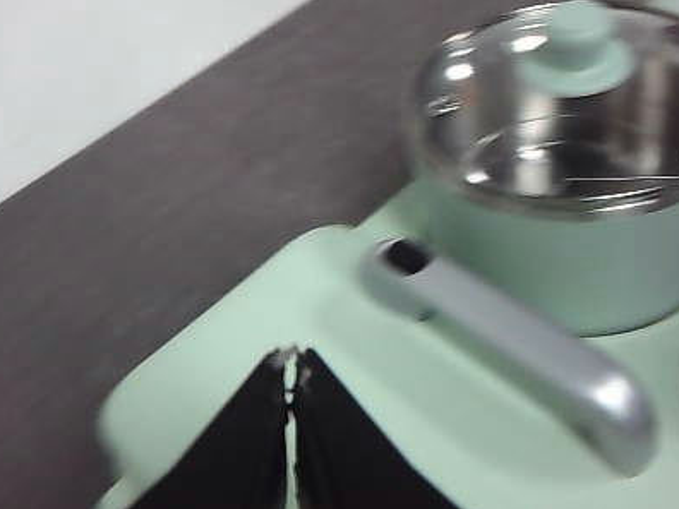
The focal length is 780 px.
What's the fingertip-to-target distance if the target is the lid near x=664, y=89?
14.3 in
